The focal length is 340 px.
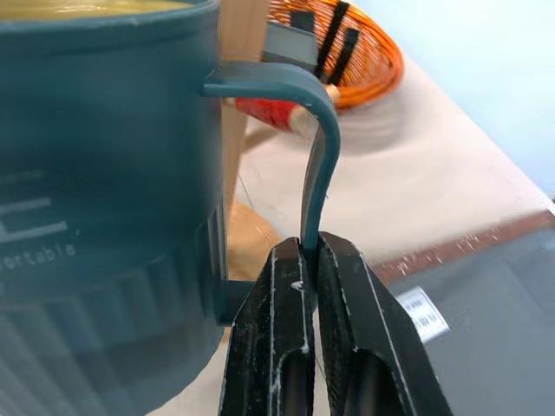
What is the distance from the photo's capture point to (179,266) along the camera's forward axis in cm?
8.1

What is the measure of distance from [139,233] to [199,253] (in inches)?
0.77

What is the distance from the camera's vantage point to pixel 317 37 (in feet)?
1.49

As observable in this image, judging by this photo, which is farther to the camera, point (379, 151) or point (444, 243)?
point (379, 151)

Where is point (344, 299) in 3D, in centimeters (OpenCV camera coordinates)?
(1.4, 1.8, 6.6)

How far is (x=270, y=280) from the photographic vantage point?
0.07 m

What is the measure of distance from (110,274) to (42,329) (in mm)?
19

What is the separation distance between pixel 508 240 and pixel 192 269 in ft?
1.23

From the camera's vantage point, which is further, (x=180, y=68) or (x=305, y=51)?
(x=305, y=51)

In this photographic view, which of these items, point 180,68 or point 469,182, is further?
point 469,182

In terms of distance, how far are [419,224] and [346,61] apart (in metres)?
0.19

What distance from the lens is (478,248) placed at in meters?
0.34

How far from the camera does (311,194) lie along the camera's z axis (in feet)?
0.28

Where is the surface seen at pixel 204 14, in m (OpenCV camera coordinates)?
(-0.013, -0.037, 0.064)

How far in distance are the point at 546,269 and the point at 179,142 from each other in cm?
40.4

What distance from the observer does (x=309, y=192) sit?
0.283 ft

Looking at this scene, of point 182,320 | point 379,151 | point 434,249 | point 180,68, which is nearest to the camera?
point 180,68

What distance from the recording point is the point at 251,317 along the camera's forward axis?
0.07 m

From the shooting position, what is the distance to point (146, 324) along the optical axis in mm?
81

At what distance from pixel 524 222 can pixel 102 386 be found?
0.43 metres

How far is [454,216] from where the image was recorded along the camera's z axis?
1.182 feet

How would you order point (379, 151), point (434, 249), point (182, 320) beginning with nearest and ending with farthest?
point (182, 320) → point (434, 249) → point (379, 151)

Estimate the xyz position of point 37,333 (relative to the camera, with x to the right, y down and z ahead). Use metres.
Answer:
(-0.049, 0.026, 0.070)
